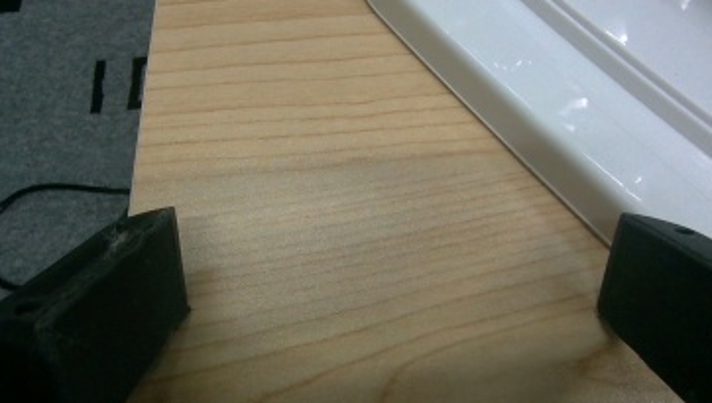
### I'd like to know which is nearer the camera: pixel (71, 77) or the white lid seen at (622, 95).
The white lid seen at (622, 95)

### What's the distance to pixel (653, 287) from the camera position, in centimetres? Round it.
Approx. 7 cm

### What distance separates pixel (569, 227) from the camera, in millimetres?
Approx. 108 mm

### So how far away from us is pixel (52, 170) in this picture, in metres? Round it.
Approx. 0.81 m

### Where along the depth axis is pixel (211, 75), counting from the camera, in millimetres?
Approx. 128 mm

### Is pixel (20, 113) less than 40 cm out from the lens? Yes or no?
No

